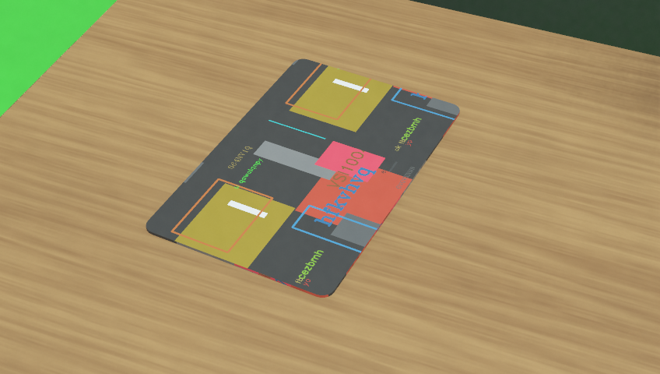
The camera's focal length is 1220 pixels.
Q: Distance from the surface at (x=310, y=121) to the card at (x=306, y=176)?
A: 0.9 in.
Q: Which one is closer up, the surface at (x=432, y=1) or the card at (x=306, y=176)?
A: The card at (x=306, y=176).
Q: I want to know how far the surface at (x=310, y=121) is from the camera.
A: 13.6 in.
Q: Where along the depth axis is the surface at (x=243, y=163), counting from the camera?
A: 13.1 in.
